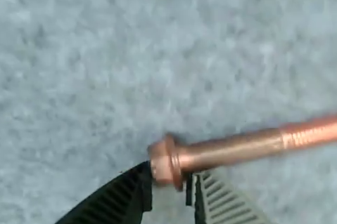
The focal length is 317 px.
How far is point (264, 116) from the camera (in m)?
0.115
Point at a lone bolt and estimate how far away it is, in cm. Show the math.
Location: (252, 144)
Opposite edges: (150, 164), (330, 143)
Size in the image = sqrt((330 - 150)^2 + (164 - 143)^2) = 181 px
Physical size ≈ 6.7 cm
Depth = focal length * physical size / size in the image = 317 * 6.7 / 181 = 11.7 cm
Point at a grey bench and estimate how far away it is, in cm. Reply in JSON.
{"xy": [47, 38], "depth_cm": 9.6}
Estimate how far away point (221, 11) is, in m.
0.095
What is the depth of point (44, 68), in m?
0.101
